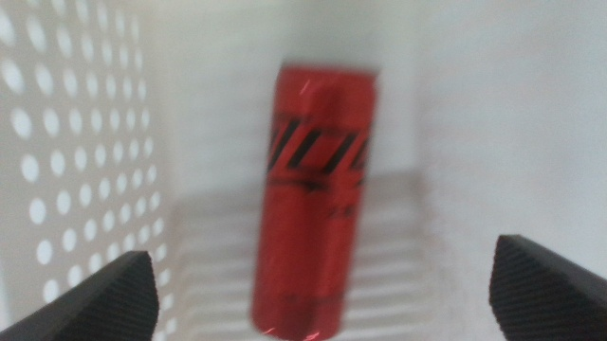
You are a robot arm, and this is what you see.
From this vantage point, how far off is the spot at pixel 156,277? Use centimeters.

23.7

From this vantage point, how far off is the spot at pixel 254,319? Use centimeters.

22.7

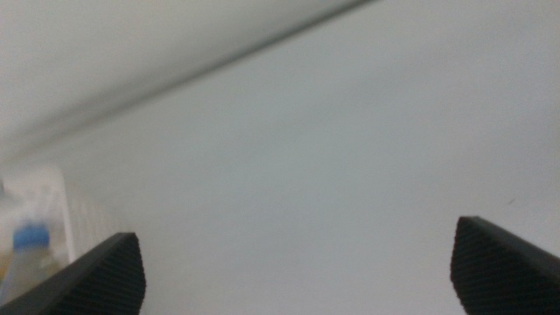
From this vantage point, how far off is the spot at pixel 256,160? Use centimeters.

50.5

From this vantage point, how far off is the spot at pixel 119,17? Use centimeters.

49.3

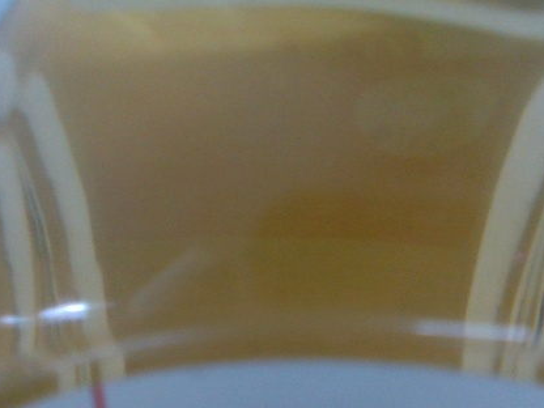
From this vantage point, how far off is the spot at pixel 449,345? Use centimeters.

9.7

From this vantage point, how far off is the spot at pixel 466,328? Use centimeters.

21.9

